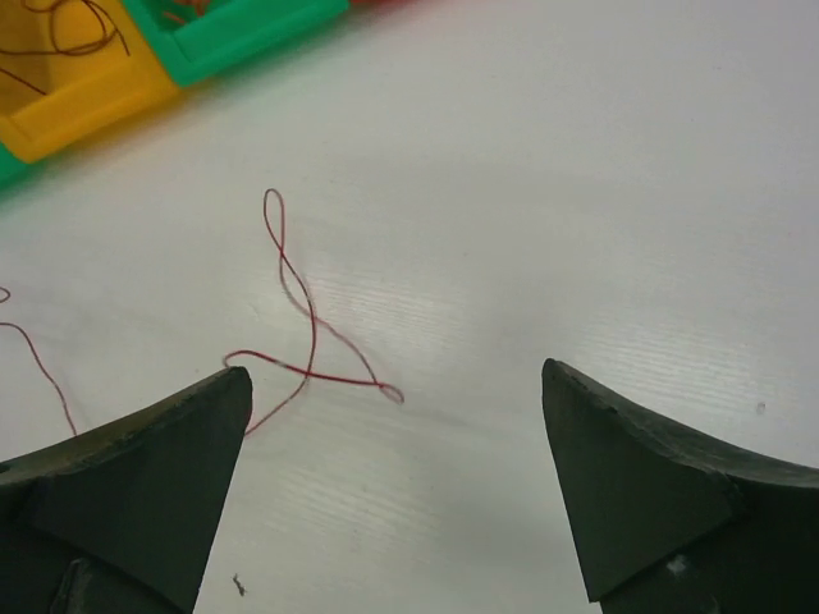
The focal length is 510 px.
How far are the tips of the gripper jaws from the yellow bin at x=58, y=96? Roughly is fine. -> 311 mm
